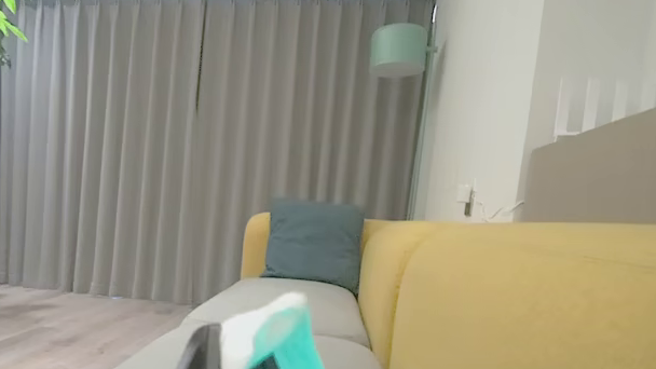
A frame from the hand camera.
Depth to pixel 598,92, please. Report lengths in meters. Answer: About 1.583 m
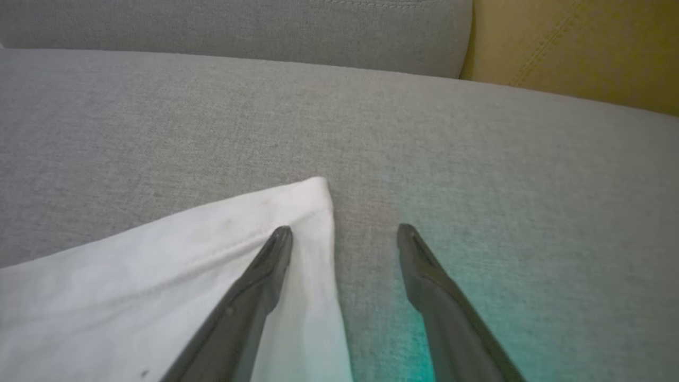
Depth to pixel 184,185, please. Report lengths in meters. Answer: About 0.108 m
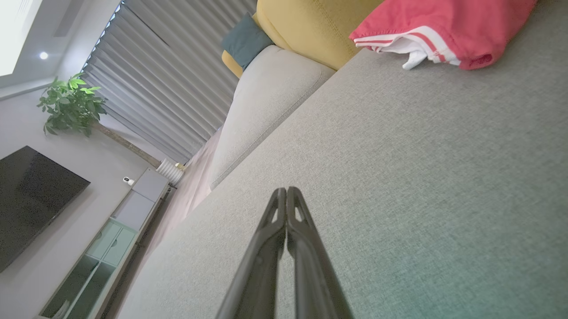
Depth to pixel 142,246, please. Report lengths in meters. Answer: About 2.479 m
